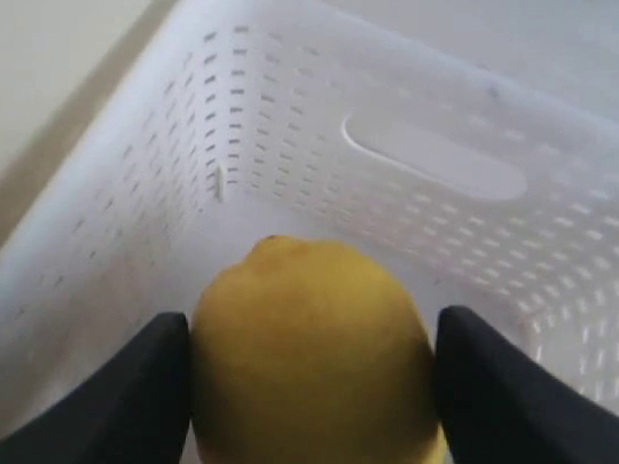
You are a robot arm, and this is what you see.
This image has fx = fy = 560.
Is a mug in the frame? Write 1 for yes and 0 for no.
0
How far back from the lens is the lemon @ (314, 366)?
Roughly 10.5 centimeters
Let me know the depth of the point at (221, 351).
Roughly 11.0 centimeters
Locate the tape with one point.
I'd need a view that shows the tape, and this one doesn't.
